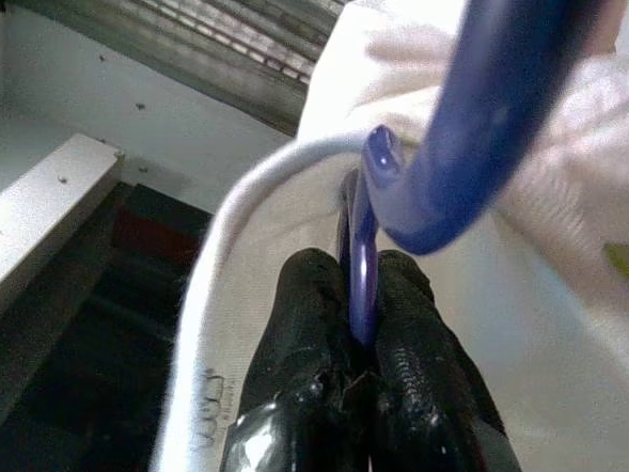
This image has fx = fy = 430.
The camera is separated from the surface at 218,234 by 9.3 cm.
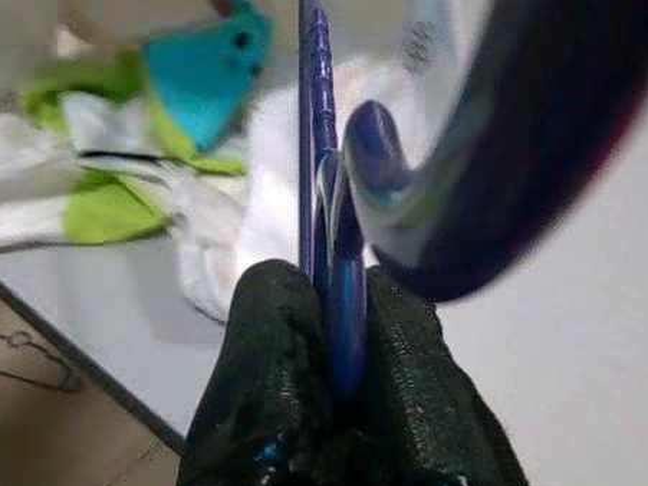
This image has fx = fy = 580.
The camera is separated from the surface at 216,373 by 6.7 cm.
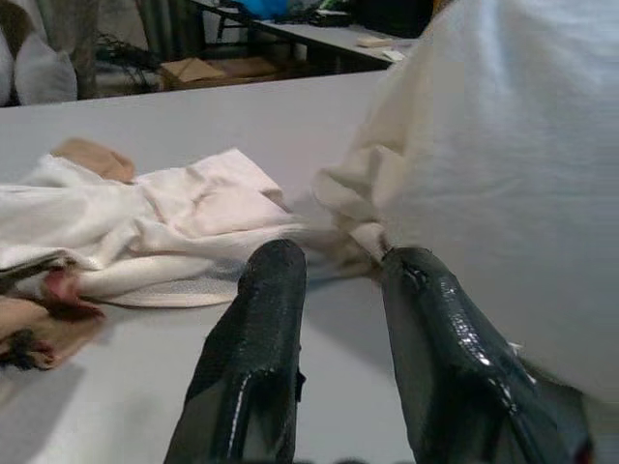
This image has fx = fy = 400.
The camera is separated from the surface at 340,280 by 29.3 cm.
